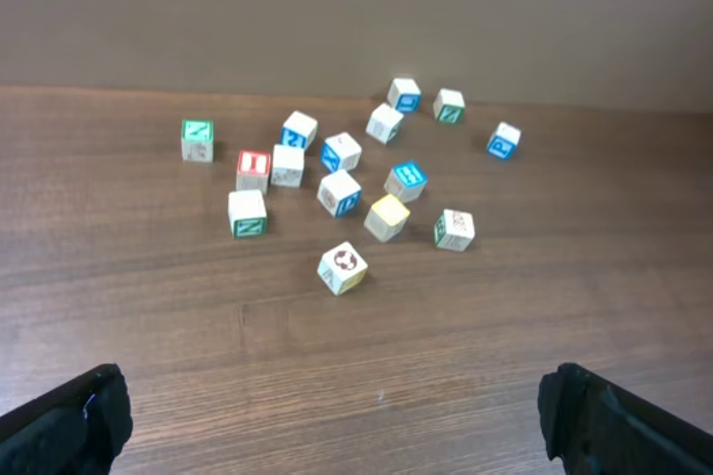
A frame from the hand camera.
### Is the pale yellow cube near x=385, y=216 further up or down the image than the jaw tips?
up

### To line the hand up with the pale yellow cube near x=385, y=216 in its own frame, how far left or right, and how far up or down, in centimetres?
right 4.2, down 10.2

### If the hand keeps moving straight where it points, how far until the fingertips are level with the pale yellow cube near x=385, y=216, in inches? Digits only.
12.6

